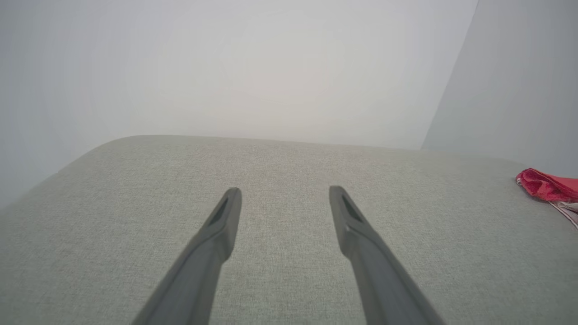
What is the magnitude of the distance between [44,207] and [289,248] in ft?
1.128

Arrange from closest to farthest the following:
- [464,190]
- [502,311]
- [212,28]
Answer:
[502,311]
[464,190]
[212,28]

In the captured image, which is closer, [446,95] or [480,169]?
[480,169]

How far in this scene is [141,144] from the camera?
1.553 ft

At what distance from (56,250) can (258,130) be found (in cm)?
54.4

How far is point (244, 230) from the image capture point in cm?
26.9

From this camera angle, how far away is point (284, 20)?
573 mm

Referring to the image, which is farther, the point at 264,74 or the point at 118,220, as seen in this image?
the point at 264,74

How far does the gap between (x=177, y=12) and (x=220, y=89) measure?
0.210 m

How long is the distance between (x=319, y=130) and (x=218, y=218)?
66.0 centimetres

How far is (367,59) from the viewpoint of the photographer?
631 mm

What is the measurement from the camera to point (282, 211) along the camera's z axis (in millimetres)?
299

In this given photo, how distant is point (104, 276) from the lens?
21.2cm

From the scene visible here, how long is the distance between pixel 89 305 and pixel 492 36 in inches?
39.10

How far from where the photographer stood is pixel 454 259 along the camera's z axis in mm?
253

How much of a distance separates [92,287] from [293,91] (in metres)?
0.595

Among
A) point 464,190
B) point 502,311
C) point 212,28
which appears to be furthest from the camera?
point 212,28

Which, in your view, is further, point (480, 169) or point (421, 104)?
point (421, 104)

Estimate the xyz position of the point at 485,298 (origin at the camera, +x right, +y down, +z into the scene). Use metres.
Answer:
(0.205, 0.149, 0.219)

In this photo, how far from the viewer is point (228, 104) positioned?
67.2 cm

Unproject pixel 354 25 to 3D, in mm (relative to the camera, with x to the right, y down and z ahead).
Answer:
(174, -347, 587)

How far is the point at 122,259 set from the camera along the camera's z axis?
0.229 m

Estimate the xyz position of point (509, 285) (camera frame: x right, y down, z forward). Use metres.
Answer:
(0.244, 0.144, 0.232)
